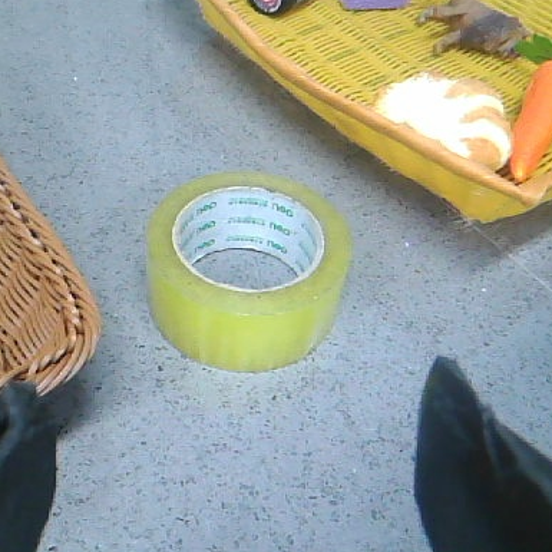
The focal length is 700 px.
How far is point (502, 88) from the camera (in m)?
0.57
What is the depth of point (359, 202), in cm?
47.5
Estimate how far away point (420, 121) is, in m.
0.47
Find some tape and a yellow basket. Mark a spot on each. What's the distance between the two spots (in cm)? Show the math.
Tape: at (230, 327), depth ≈ 34.9 cm
Yellow basket: at (331, 55), depth ≈ 59.3 cm
Offset across the image ≈ 22.7 cm
Depth offset = 59.3 - 34.9 = 24.4 cm
Straight-line distance = sqrt(offset across the image^2 + depth offset^2) = sqrt(22.7^2 + 24.4^2) = 33.3 cm
